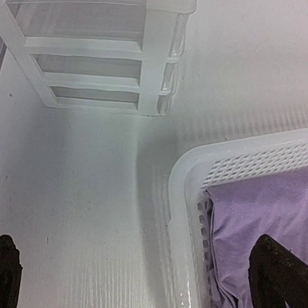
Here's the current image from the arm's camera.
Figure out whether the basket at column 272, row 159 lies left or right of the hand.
right
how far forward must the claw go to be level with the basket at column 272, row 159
about 16 centimetres
